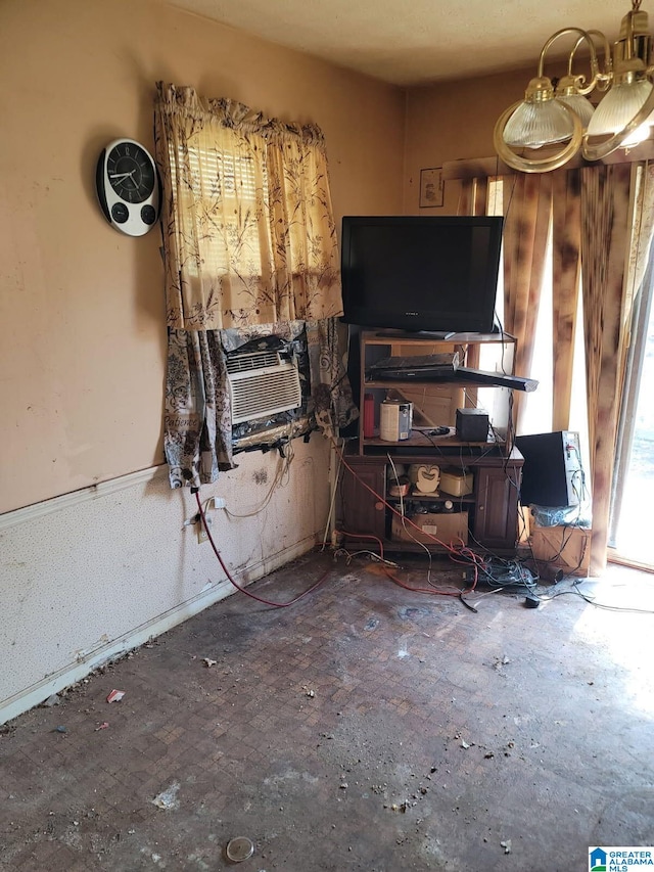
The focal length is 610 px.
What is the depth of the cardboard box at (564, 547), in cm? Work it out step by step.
Endpoints: (530, 549), (590, 549)
Physical span ≈ 32.1 cm
Apparent span = 590 - 530 = 60 px
Distance = focal length * physical span / apparent span = 610 * 32.1 / 60 = 326.4 cm
